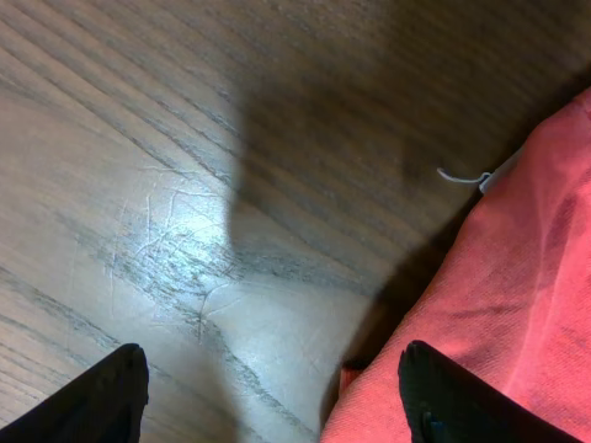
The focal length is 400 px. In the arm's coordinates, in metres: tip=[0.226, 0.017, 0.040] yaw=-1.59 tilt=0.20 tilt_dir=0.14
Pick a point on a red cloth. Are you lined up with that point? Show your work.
Red cloth: at (539, 308)
Going straight down, the gripper lands at: (276, 277)
Error right in the picture ≈ 0.090 m
Error up in the picture ≈ -0.004 m
Picture right, in the arm's axes = (cos(yaw), sin(yaw)) = (cos(-1.59), sin(-1.59)) = (-0.019, -1.000)
Picture up, in the arm's axes = (-sin(yaw), cos(yaw)) = (1.000, -0.019)
Move = error right × picture right + error up × picture up = 0.090 × (-0.019, -1.000) + (-0.004) × (1.000, -0.019) = (-0.006, -0.090) m
Goal = tip + move = (0.226, 0.017) + (-0.006, -0.090) = (0.220, -0.073) m
Distance to move = √((-0.006)² + (-0.090)²) = 0.090 m
Lined up (within 0.02 m)? 0.090 ≥ 0.02, so no
